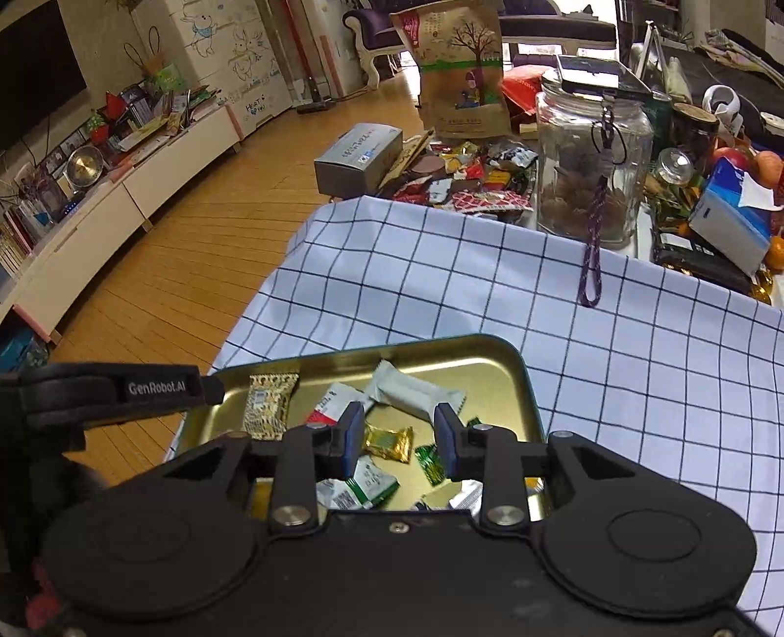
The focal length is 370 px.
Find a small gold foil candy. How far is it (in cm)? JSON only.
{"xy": [390, 441], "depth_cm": 27.2}
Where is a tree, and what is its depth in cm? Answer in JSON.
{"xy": [475, 39], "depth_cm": 40.9}
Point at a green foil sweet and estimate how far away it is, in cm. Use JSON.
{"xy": [429, 461], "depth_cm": 26.2}
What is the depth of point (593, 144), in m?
0.26
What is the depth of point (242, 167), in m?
1.57
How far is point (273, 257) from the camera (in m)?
1.00
